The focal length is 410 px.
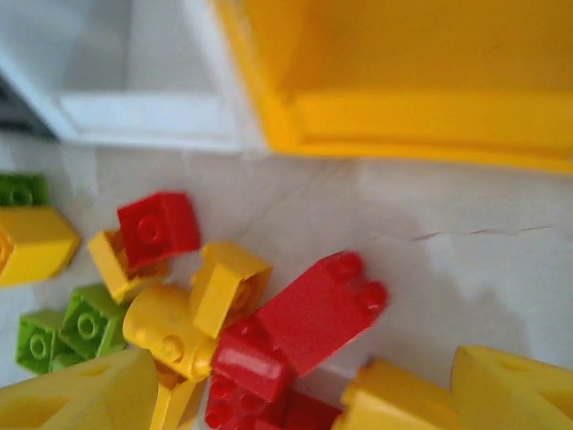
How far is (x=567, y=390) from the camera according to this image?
68 millimetres

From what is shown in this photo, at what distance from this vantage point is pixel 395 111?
0.129m

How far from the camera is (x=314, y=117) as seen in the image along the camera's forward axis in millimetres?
142

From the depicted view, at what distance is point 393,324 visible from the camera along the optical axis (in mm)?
175

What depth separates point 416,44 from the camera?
0.163 m

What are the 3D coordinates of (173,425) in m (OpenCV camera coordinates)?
(-0.056, 0.106, 0.203)

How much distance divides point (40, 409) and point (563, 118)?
139 millimetres

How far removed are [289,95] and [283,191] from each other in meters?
0.061

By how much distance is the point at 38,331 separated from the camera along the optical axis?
0.242 meters

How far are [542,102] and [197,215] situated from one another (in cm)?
16.2

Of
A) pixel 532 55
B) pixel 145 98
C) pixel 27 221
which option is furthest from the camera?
pixel 27 221

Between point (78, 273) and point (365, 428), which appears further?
point (78, 273)

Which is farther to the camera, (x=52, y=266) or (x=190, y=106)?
(x=52, y=266)

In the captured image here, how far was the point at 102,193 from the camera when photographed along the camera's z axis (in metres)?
0.244

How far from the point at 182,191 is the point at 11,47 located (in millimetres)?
97

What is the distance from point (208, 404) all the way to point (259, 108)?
5.48 inches

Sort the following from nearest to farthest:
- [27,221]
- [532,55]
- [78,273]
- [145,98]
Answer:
[532,55] → [145,98] → [27,221] → [78,273]

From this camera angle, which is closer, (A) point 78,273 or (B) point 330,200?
(B) point 330,200

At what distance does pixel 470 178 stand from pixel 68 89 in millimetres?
193

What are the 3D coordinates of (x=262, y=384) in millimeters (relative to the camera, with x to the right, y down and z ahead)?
(-10, 70, 167)

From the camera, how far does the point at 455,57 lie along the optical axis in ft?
0.515

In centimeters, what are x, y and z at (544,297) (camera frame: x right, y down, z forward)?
(9.8, 3.1, 15.0)

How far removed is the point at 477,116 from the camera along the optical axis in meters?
0.119
